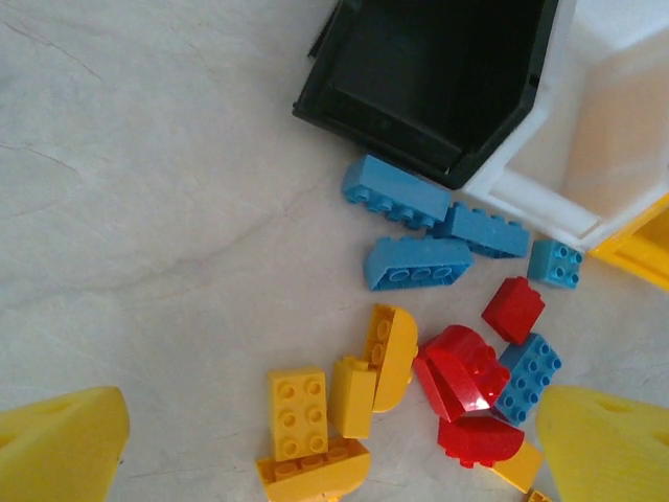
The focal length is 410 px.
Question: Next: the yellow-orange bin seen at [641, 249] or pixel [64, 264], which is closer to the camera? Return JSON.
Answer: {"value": "pixel [64, 264]"}

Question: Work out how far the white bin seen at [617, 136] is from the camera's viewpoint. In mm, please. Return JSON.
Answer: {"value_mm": 311}

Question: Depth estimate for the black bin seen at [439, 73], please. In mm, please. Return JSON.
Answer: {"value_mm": 299}

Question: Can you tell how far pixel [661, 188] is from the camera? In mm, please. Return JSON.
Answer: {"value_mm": 267}

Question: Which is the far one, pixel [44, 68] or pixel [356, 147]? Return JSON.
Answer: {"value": "pixel [356, 147]"}

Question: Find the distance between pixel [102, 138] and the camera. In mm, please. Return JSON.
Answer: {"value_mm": 228}

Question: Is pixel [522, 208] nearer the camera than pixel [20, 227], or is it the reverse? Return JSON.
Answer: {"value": "pixel [20, 227]"}

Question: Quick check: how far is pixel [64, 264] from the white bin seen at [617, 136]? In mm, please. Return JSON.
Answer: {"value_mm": 387}

